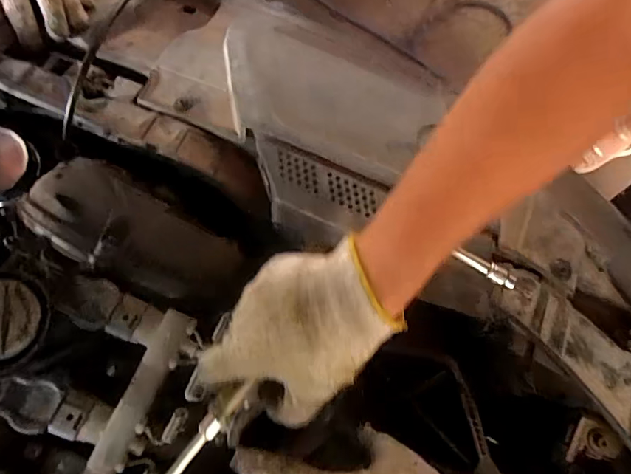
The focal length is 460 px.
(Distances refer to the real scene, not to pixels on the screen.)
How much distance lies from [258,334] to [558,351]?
0.898ft

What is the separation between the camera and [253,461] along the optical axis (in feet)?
1.14

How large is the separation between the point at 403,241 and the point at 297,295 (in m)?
0.08

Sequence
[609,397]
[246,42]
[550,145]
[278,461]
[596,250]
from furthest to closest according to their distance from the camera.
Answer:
[246,42]
[596,250]
[609,397]
[278,461]
[550,145]

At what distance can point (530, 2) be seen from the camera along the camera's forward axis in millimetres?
1280

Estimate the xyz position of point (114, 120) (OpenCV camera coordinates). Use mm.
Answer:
(-214, -125, 495)

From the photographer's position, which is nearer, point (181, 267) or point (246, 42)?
point (181, 267)

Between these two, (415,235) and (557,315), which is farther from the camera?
(557,315)

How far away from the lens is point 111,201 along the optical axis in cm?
43.5

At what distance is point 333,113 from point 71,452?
0.39 metres

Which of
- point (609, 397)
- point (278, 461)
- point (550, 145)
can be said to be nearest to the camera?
point (550, 145)

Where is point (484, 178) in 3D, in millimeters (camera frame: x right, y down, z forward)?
(100, -35, 270)

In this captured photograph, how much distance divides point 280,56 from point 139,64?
0.558 feet

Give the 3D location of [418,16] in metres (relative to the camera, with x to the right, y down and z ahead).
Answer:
(0.297, -0.638, 1.302)

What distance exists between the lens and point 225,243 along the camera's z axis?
45.6 centimetres

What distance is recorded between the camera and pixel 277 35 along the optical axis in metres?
0.54

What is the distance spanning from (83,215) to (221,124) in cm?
16.4

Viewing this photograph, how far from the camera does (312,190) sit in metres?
0.43

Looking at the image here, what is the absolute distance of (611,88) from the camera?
0.26 metres

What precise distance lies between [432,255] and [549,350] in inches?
8.09

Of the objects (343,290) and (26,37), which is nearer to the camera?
(343,290)

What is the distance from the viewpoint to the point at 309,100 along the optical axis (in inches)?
19.29

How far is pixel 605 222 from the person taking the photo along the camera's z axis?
0.49 meters
